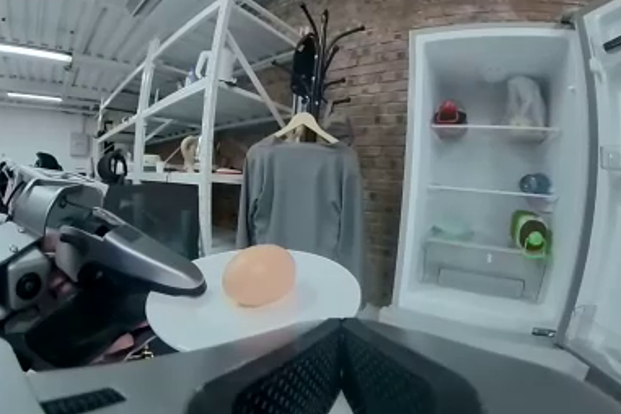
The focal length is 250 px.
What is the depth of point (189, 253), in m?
0.97
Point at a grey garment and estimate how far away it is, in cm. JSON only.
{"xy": [300, 191], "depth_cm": 91.8}
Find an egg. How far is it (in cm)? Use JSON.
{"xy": [261, 276], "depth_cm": 16.4}
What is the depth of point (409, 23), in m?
1.17
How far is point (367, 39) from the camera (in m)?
1.29
